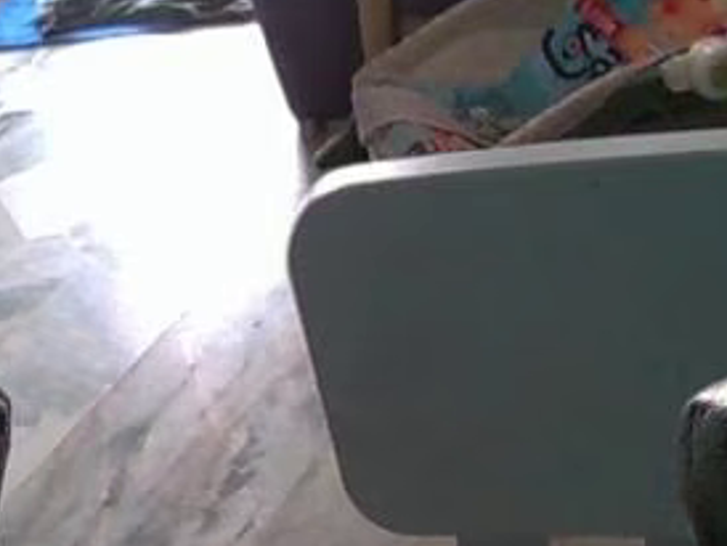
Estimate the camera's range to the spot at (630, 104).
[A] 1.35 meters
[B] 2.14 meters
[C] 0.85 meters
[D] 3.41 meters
A

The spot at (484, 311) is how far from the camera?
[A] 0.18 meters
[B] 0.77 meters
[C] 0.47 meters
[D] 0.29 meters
C

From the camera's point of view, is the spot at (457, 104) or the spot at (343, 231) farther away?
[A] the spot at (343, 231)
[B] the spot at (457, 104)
B

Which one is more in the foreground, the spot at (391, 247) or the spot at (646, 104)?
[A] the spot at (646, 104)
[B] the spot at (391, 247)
B

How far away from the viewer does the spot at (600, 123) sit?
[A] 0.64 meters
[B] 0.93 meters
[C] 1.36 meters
C

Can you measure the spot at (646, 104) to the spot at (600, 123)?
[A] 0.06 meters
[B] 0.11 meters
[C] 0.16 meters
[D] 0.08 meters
A

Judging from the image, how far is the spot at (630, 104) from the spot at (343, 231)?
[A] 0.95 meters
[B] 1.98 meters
A

